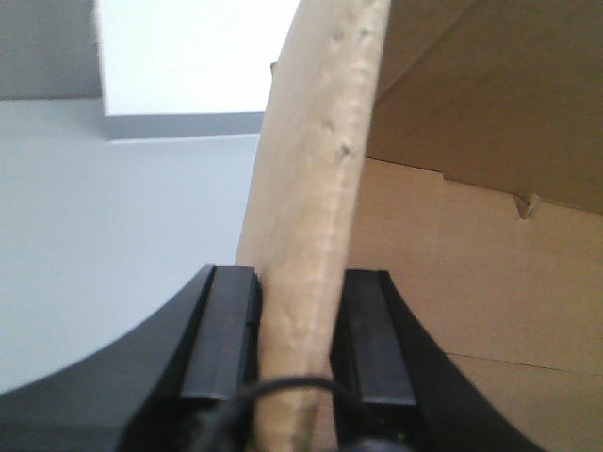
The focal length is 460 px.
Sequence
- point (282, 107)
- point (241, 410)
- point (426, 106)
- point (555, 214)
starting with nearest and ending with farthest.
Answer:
1. point (241, 410)
2. point (282, 107)
3. point (426, 106)
4. point (555, 214)

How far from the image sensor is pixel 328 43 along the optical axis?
10.4 cm

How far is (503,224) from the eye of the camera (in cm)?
37.5

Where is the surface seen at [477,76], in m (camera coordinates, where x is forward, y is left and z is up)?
(0.229, -0.092, 0.063)

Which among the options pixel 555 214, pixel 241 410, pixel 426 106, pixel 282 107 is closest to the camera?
pixel 241 410

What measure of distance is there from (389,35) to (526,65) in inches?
2.92

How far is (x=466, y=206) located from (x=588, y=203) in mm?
105

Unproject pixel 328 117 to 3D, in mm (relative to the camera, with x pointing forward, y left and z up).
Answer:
(92, -8, 18)

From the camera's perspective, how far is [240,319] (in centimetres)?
9.0

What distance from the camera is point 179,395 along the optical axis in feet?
0.240

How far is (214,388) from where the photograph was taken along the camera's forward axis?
75 millimetres

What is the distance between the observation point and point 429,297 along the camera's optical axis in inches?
13.59

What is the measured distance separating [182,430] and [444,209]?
32.3cm

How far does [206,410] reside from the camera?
0.073 meters

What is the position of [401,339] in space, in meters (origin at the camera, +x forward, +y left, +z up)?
(0.085, -0.020, -0.024)

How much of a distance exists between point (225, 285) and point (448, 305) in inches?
11.19

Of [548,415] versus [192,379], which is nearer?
[192,379]

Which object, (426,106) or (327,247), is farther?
(426,106)

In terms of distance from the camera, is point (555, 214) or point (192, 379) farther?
point (555, 214)

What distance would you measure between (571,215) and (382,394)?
0.390 m

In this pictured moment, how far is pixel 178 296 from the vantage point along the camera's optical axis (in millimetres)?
98

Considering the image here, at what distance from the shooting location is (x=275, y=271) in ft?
0.319

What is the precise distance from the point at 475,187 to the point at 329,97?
31.5 centimetres
